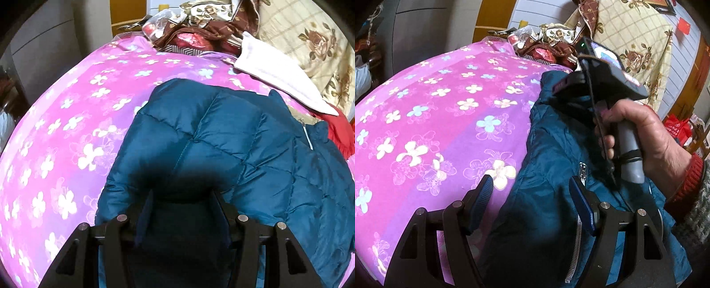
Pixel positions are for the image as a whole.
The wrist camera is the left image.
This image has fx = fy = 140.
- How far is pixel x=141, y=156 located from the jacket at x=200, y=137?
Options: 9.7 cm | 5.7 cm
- 5.7 cm
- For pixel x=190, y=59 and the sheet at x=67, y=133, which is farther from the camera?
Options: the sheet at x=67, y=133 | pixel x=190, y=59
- pixel x=190, y=59
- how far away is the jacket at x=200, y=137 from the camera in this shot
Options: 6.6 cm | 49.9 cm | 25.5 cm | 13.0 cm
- 13.0 cm
